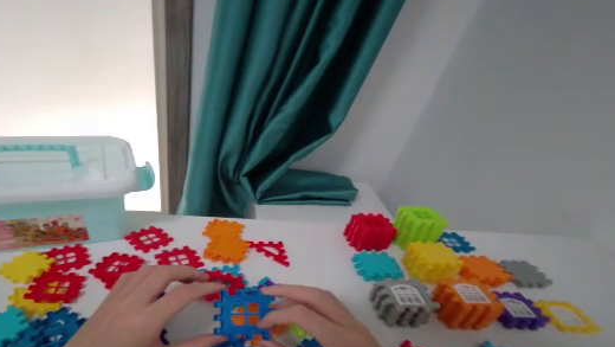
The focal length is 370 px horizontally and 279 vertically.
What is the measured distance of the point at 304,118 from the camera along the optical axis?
953mm

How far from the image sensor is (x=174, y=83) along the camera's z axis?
0.969 meters

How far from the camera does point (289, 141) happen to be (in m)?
1.050

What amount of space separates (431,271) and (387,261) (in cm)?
5.4

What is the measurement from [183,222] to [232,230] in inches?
2.94

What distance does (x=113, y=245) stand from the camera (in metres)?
0.435

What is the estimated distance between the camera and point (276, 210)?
40.53 inches

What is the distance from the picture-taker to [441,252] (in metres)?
0.491

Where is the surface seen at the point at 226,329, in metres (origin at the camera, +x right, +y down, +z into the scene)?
(-0.068, 0.175, 0.292)

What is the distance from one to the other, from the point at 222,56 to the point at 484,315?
752 millimetres

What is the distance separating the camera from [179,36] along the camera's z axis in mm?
892

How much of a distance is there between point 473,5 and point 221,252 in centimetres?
99.5

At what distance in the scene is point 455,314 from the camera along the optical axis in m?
0.422

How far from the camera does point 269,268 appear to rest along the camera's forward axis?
0.460 m

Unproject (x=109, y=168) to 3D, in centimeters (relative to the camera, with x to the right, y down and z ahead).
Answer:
(-24.1, -0.9, 41.6)

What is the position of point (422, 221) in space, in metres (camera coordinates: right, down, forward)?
(0.150, 0.089, 0.538)
